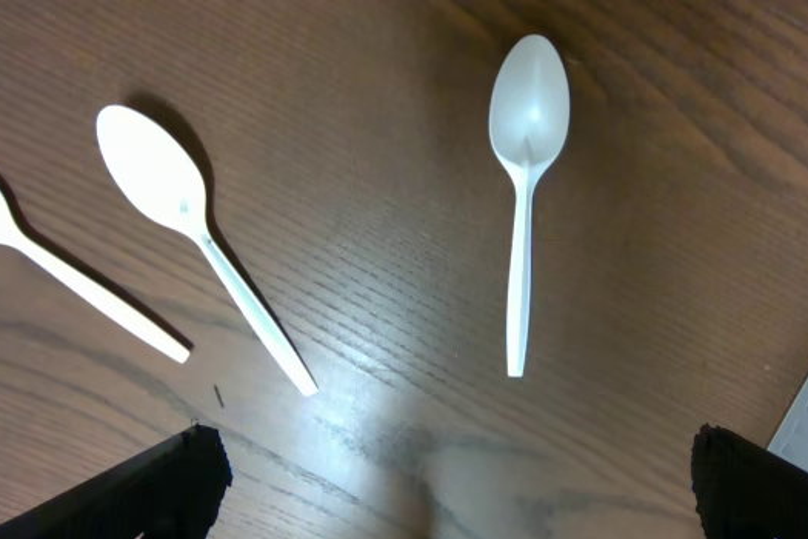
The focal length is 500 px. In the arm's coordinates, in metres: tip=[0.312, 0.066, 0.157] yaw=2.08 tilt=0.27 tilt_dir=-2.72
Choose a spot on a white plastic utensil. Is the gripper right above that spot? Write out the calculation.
White plastic utensil: at (530, 100)
Spot straight below the gripper: (442, 281)
Gap right in the image ≈ 0.040 m
Gap up in the image ≈ 0.089 m
Image right, in the arm's axes = (cos(yaw), sin(yaw)) = (cos(2.08), sin(2.08)) = (-0.487, 0.873)
Image up, in the arm's axes = (-sin(yaw), cos(yaw)) = (-0.873, -0.487)
Move = gap right × image right + gap up × image up = 0.040 × (-0.487, 0.873) + 0.089 × (-0.873, -0.487) = (-0.097, -0.008) m
Goal = tip + move = (0.312, 0.066) + (-0.097, -0.008) = (0.215, 0.058) m
Length of the move = √((-0.097)² + (-0.008)²) = 0.097 m
Lined up (within 0.02 m)? 0.097 ≥ 0.02, so no
